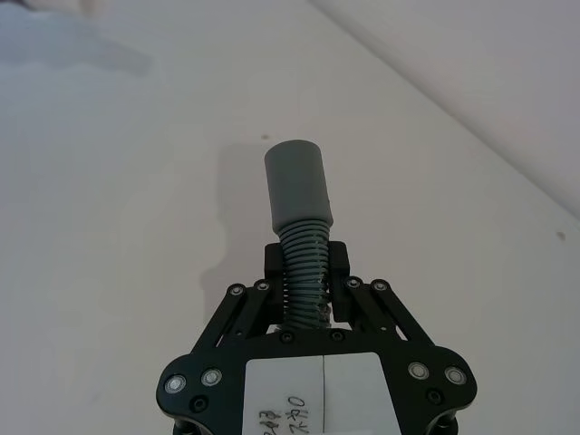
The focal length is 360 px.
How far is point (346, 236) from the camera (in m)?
0.24
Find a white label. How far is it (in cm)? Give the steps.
Pixel: (322, 391)
Edges: (245, 393), (389, 393)
Apparent size = 389 - 245 = 144 px
Actual size ≈ 4.0 cm
Distance from the camera = focal length * actual size / apparent size = 360 * 4.0 / 144 = 10.0 cm
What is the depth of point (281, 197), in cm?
16.4
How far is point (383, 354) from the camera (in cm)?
10.9
